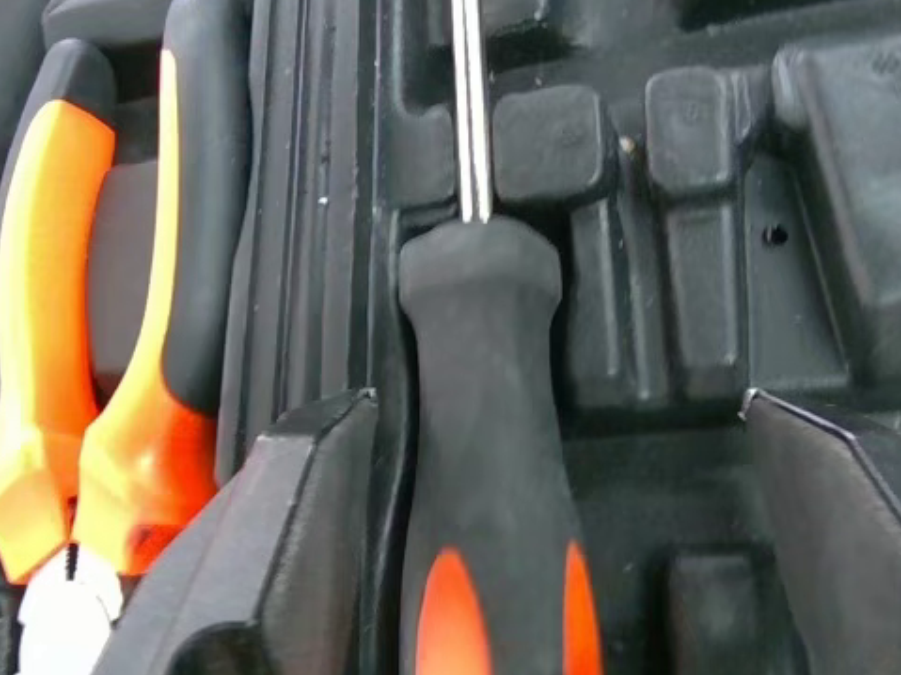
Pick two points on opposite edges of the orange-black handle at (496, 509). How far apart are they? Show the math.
Actual size ≈ 2.2 cm
Endpoints: (412, 509), (574, 509)
Apparent size = 574 − 412 = 162 px
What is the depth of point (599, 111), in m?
0.111
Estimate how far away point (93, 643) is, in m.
0.103
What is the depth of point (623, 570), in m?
0.106
